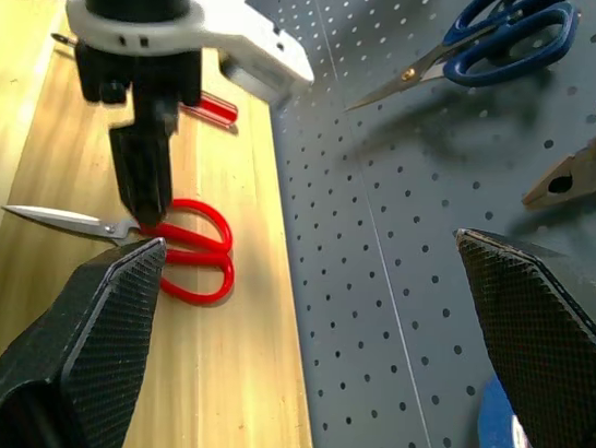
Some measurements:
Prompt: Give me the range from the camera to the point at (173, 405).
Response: 26.9 cm.

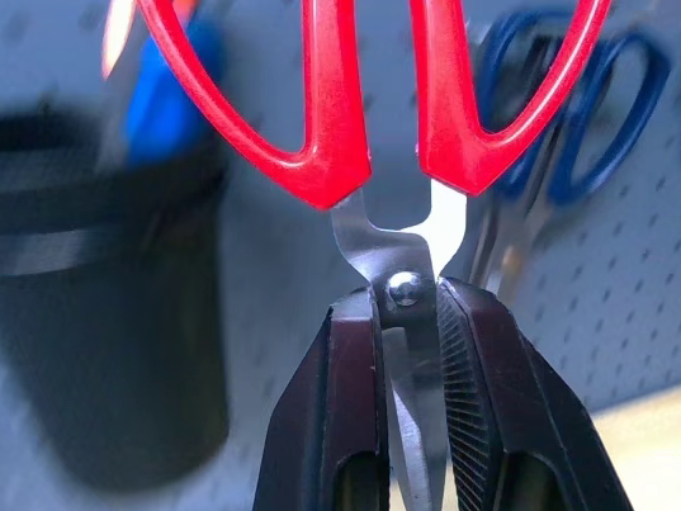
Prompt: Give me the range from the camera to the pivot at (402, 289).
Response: 10.0 cm.

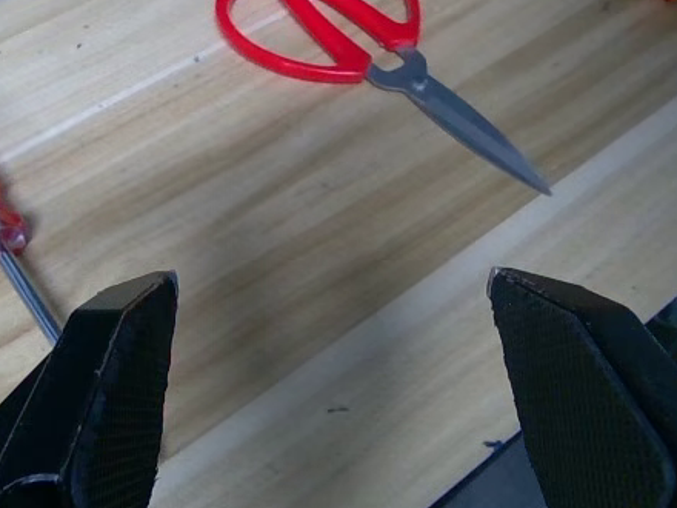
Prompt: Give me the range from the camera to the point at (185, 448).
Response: 17.0 cm.

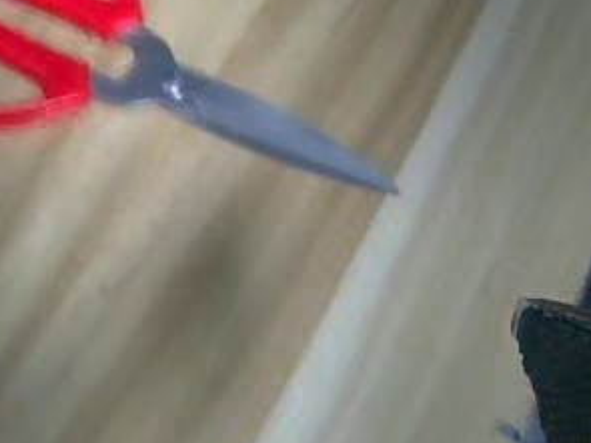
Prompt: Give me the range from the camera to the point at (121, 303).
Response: 18.5 cm.

